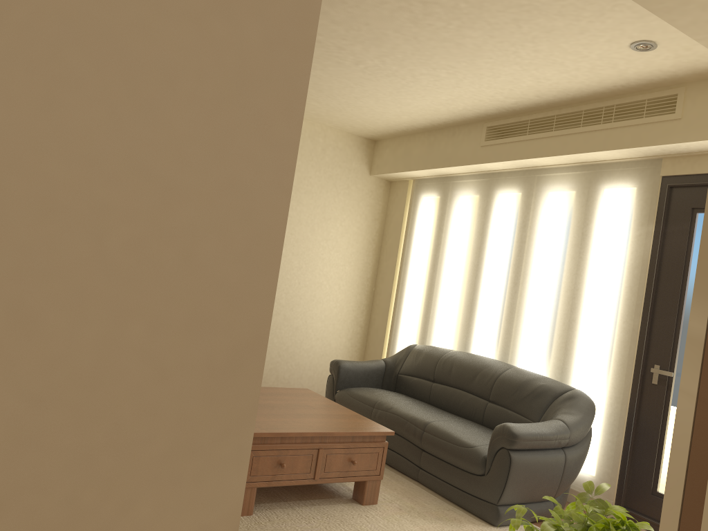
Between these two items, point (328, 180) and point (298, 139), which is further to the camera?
point (328, 180)

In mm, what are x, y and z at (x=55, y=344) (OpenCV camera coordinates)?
(-241, 64, 495)

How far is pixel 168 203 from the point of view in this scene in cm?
54

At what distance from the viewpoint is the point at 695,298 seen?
1194 millimetres

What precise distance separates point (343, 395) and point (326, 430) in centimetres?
175

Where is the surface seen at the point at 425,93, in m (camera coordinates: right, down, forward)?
(0.59, -1.41, 5.02)

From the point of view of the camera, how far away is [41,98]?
0.48 m

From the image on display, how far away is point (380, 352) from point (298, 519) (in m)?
3.43

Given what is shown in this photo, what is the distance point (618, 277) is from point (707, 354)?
3580 millimetres

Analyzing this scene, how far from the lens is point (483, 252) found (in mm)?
5697

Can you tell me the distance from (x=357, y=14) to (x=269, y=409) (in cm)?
255

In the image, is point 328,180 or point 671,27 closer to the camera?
point 671,27

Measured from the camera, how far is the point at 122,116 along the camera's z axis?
1.68 feet

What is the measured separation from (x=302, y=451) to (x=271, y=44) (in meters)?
3.30

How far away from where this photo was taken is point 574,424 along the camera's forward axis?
415 centimetres

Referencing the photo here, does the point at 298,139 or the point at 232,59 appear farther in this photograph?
the point at 298,139

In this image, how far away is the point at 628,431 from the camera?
4297 mm

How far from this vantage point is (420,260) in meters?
6.45

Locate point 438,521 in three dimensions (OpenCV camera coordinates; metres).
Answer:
(0.53, 1.59, 3.81)

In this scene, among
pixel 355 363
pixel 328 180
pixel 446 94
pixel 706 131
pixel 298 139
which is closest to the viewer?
pixel 298 139

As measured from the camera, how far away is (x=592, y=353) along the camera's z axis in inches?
181

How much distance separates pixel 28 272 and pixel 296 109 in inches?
11.0

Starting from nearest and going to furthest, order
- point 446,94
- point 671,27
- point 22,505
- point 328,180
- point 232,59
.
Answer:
1. point 22,505
2. point 232,59
3. point 671,27
4. point 446,94
5. point 328,180
